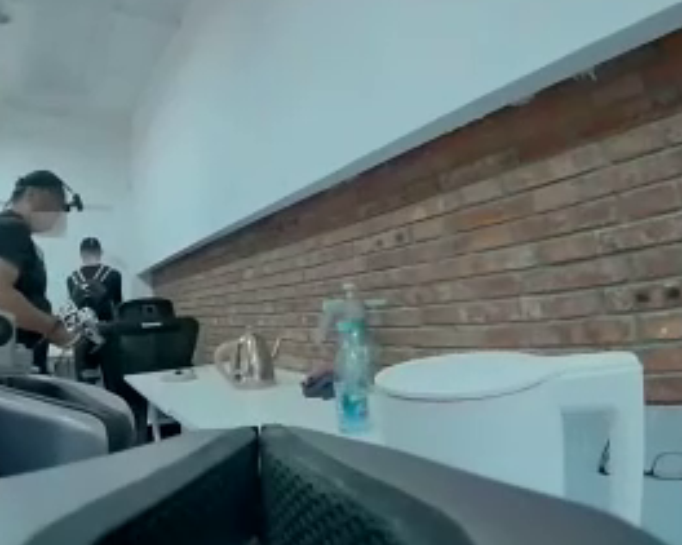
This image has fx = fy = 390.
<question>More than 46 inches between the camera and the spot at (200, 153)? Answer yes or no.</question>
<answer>Yes.</answer>
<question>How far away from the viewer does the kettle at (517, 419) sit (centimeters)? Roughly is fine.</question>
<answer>24 centimeters.</answer>
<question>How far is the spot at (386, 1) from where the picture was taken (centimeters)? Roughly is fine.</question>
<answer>95 centimeters.</answer>
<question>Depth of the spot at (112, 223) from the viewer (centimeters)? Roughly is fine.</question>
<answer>325 centimeters.</answer>
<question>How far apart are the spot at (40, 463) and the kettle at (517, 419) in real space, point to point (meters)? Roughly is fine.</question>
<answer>0.26 meters.</answer>
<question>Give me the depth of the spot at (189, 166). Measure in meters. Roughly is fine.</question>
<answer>2.12 meters.</answer>
